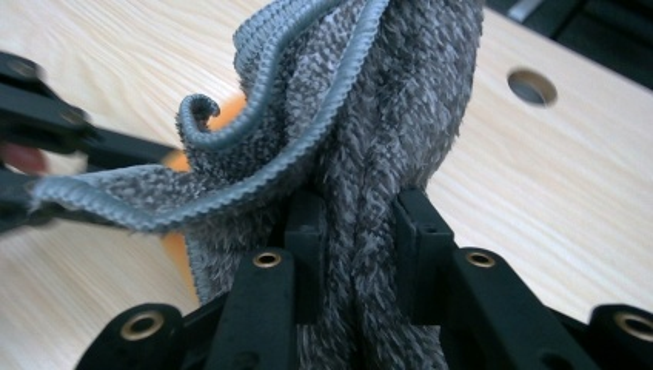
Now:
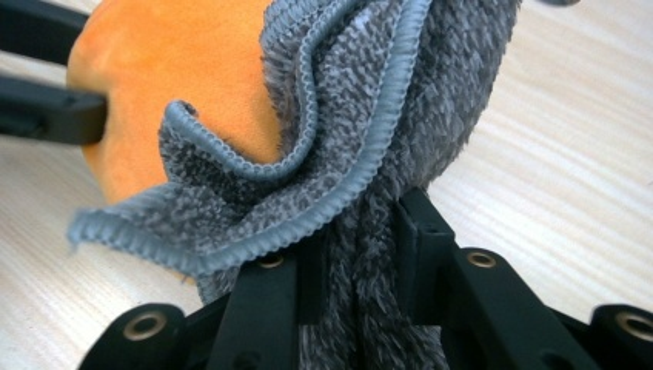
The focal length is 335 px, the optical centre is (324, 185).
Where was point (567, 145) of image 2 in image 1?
[545, 224]
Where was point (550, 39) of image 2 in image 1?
[532, 132]
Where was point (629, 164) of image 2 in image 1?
[594, 244]
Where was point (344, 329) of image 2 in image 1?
moved
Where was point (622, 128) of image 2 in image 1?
[589, 213]
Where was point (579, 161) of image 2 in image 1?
[555, 238]
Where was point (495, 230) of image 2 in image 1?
hidden
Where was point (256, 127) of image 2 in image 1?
hidden
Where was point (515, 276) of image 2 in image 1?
on the gripper
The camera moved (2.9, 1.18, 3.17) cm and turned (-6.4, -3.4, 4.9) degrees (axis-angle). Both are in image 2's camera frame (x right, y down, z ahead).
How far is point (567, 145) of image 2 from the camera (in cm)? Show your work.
In image 1: (545, 224)
Lens distortion: small
With the camera's turn undone = (545, 224) rotated by (6.4, 3.4, -4.9) degrees = (575, 167)
Disparity in y = 167 - 145 = 22 px
Pixels from centre = 167 - 185 = -18 px
Depth = (focal length * move down - pixels from centre * move ahead) / disparity = (335 * 1.18 - (-18) * 3.17) / 22 = (395.3 - (-57.06)) / 22 = 452.36 / 22 = 20.6 cm
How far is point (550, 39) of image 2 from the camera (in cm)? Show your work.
In image 1: (532, 132)
Lens distortion: small
With the camera's turn undone = (532, 132) rotated by (6.4, 3.4, -4.9) degrees = (560, 70)
Disparity in y = 70 - 39 = 31 px
Pixels from centre = 70 - 185 = -115 px
Depth = (focal length * move down - pixels from centre * move ahead) / disparity = (335 * 1.18 - (-115) * 3.17) / 31 = (395.3 - (-364.55)) / 31 = 759.85 / 31 = 24.5 cm
